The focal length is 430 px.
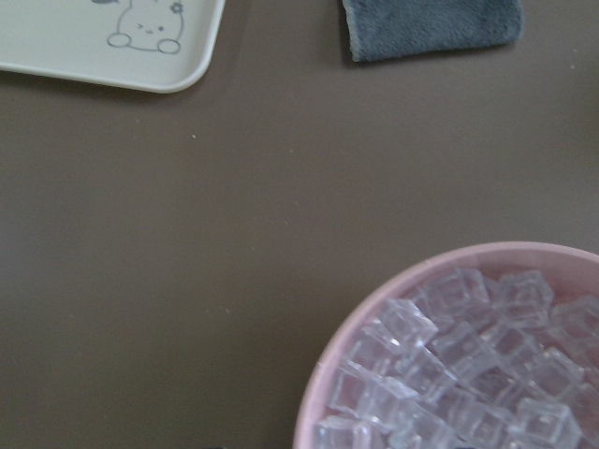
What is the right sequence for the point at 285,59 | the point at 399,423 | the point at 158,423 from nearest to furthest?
1. the point at 399,423
2. the point at 158,423
3. the point at 285,59

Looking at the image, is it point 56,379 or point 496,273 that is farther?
point 56,379

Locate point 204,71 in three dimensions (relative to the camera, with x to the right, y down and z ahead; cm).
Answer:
(-7.2, -11.4, 32.7)

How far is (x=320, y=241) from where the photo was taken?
306mm

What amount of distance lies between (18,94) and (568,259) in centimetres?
39.6

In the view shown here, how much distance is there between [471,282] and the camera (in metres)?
0.232

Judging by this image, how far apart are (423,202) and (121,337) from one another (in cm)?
23.4

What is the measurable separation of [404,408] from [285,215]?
0.149 meters

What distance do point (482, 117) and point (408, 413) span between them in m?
0.209

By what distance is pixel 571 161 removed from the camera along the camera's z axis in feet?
0.983

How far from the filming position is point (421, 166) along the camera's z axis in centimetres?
30.8

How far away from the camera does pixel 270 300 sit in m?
0.303

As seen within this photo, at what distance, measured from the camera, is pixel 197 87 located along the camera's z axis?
331 millimetres

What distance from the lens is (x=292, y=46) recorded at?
1.083 feet

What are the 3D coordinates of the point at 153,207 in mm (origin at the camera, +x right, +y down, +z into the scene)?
(-109, -12, 320)

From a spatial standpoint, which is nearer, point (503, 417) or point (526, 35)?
point (503, 417)

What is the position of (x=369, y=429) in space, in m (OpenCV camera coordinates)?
(0.035, 0.105, 0.219)

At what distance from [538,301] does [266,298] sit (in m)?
0.168

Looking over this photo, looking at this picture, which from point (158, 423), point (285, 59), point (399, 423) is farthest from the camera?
point (285, 59)

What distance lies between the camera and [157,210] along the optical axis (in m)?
0.320

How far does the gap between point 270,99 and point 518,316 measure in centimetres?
22.0

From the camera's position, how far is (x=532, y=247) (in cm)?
19.8
